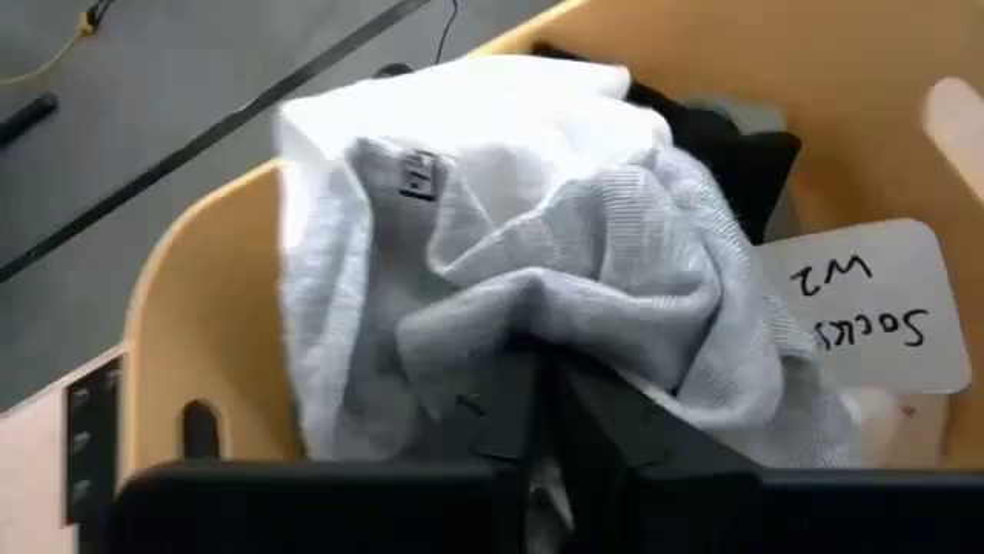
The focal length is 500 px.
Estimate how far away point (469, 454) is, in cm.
6.0
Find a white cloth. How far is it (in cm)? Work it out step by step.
Pixel: (575, 245)
Edges: (281, 255), (756, 263)
Size in pixels = sqrt((756 - 281)^2 + (263 - 255)^2) = 475 px
Actual size: about 9.3 cm
Distance from the camera = focal length * actual size / size in pixels = 500 * 9.3 / 475 = 9.8 cm
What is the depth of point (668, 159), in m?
0.101
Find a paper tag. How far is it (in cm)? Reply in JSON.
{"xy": [852, 314], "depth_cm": 14.3}
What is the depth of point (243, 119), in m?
1.669
